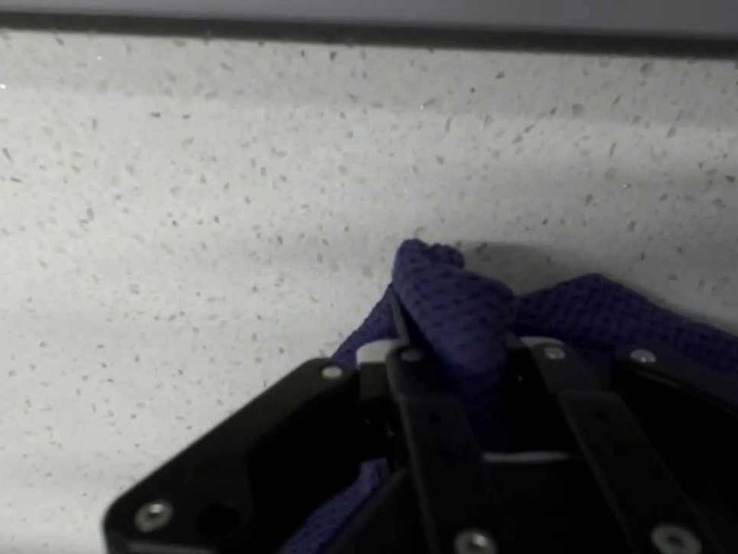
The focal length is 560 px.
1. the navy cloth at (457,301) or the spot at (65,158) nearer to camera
the navy cloth at (457,301)
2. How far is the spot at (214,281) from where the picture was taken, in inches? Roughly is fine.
approximately 8in
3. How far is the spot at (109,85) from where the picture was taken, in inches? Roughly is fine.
approximately 7in
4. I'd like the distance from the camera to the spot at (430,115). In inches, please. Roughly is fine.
approximately 6in
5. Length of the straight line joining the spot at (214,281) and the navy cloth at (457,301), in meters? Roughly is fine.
approximately 0.09m
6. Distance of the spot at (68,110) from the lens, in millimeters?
approximately 173mm
